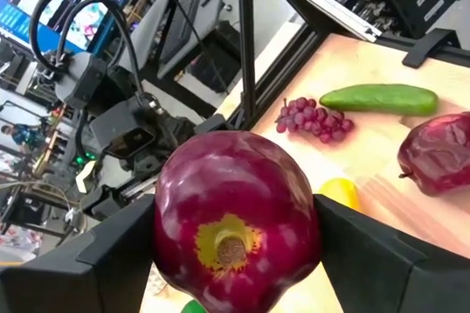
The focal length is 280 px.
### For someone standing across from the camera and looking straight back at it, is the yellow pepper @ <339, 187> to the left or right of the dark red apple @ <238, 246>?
left

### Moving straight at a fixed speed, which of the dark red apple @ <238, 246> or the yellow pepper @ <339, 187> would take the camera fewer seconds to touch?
the dark red apple

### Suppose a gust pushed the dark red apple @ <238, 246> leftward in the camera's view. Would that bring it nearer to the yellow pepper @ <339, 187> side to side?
no

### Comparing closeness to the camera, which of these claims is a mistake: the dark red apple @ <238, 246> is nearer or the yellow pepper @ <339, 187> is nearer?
the yellow pepper is nearer

